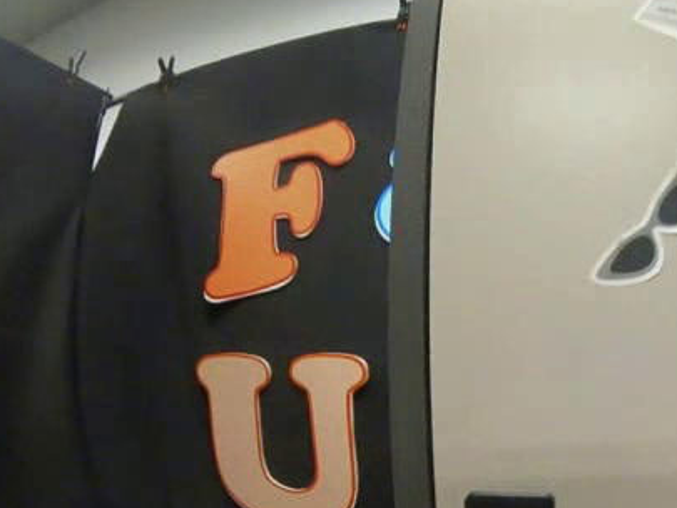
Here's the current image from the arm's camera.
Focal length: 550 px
> What's the depth to the point at 410,473? Roughly is fine.
The distance from the camera to the point at 410,473 comes out to 19 cm.
> The point at 191,268 — depth? Roughly is fine.
The point at 191,268 has a depth from the camera of 105 cm.
> Which of the point at 589,503 and the point at 522,186 is at the front, depth-wise?
Looking at the point at 589,503 and the point at 522,186, the camera sits closer to the point at 589,503.
> Depth-wise, which is further back, the point at 91,331 or the point at 495,47?
Between the point at 91,331 and the point at 495,47, the object deeper in the scene is the point at 91,331.
> distance from camera to the point at 193,221? Roughly is fine.
In camera coordinates, the point at 193,221 has a depth of 109 cm.
> Work out how far the point at 191,268 is from the point at 91,331. Roughly is fine.
Taking depth into account, the point at 191,268 and the point at 91,331 are 34 cm apart.
